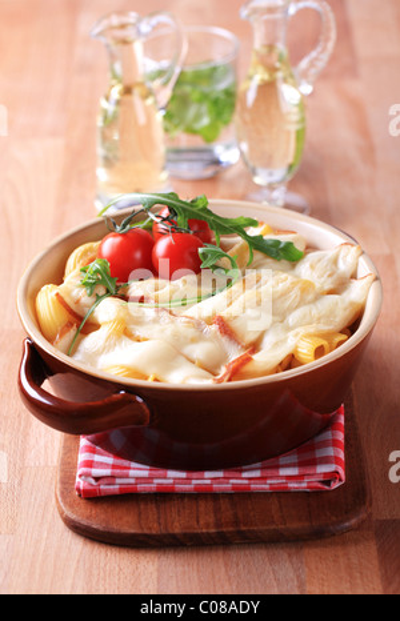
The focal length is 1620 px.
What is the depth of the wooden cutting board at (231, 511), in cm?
85.3
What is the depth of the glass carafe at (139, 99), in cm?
109.9
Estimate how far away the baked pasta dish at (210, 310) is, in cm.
88.3
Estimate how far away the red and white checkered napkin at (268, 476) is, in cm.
86.2
